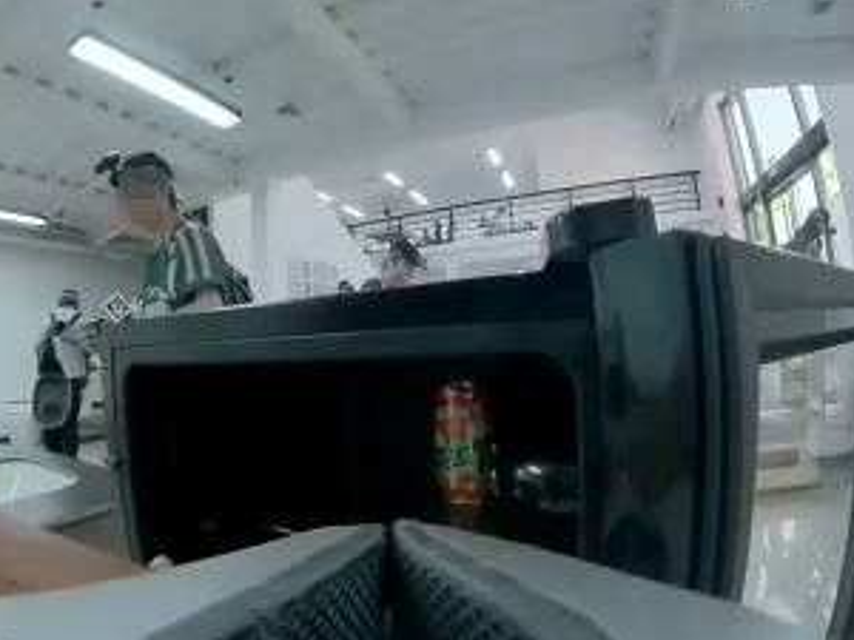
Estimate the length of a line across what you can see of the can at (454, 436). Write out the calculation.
Real size ≈ 10.8 cm
Edges: (448, 385), (462, 504)
Size in the image = sqrt((462 - 448)^2 + (504 - 385)^2) = 120 px
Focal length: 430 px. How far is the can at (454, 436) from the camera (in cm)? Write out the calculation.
Depth = focal length * real size / size in the image = 430 * 10.8 / 120 = 38.7 cm
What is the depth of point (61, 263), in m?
4.691
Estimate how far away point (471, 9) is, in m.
2.279
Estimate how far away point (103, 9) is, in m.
1.892
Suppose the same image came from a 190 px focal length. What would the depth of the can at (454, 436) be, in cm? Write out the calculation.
Depth = focal length * real size / size in the image = 190 * 10.8 / 120 = 17.1 cm
